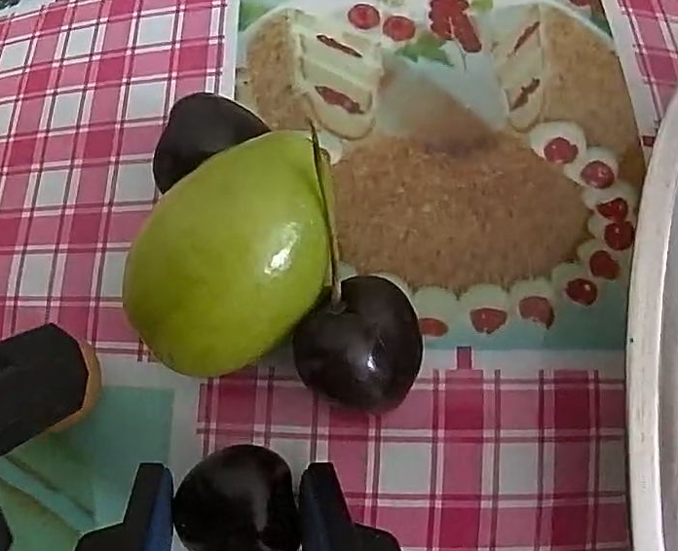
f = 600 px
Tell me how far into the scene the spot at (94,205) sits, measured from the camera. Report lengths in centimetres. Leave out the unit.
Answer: 15.2
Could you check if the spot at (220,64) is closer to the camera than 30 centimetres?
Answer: yes
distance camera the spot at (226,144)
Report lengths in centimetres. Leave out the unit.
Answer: 13.1
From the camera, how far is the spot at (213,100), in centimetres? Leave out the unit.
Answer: 13.6
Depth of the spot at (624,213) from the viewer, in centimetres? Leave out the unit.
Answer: 14.4
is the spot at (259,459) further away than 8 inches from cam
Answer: no
